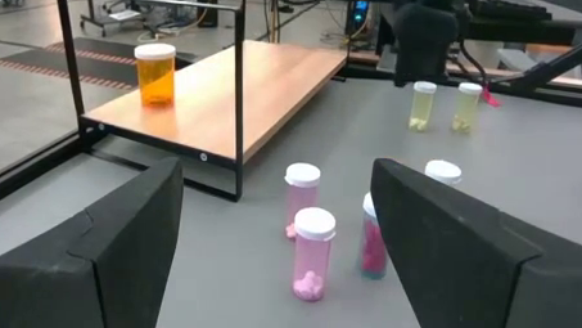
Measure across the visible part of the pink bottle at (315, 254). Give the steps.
Real size ≈ 2.2 cm
Endpoints: (296, 254), (328, 255)
Apparent size = √((328 - 296)² + (255 - 254)²) = 32 px
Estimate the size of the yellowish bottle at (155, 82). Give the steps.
Real size ≈ 7.3 cm
Endpoints: (155, 44), (155, 106)
Apparent size = 106 - 44 = 62 px
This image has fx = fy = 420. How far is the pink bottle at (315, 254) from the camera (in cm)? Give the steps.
Depth = focal length · real size / apparent size = 420 · 2.2 / 32 = 28.9 cm
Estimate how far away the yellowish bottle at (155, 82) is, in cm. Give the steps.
Depth = focal length · real size / apparent size = 420 · 7.3 / 62 = 49.5 cm
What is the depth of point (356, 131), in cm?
55.1
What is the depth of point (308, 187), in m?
0.328
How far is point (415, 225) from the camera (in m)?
0.083
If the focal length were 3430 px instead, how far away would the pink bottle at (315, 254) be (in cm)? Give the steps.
Depth = focal length · real size / apparent size = 3430 · 2.2 / 32 = 235.8 cm
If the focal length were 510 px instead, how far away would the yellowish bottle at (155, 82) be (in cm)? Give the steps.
Depth = focal length · real size / apparent size = 510 · 7.3 / 62 = 60.0 cm
